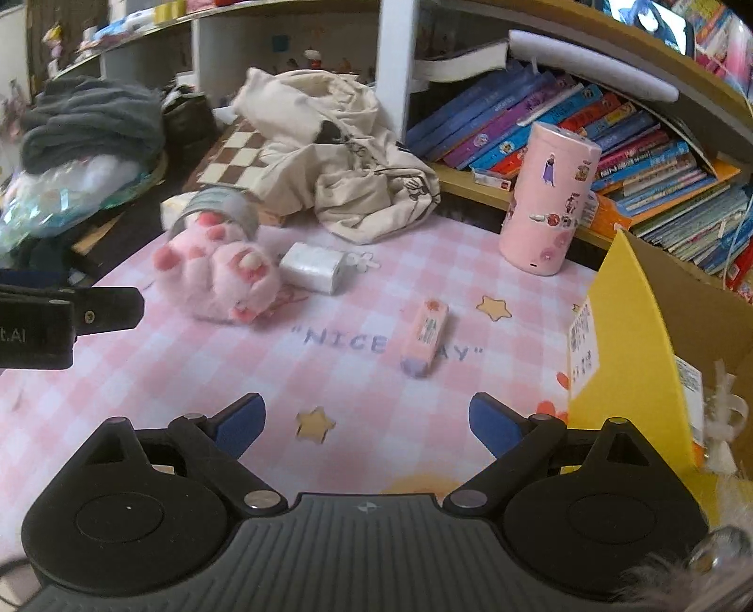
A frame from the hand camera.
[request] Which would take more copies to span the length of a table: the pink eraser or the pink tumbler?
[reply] the pink eraser
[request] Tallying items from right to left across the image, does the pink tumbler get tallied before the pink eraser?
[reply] yes
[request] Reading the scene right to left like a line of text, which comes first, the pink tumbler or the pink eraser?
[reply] the pink tumbler
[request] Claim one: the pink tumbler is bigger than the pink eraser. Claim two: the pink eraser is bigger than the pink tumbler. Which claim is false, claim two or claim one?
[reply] claim two
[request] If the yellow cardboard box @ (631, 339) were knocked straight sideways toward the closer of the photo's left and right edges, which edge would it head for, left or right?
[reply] right
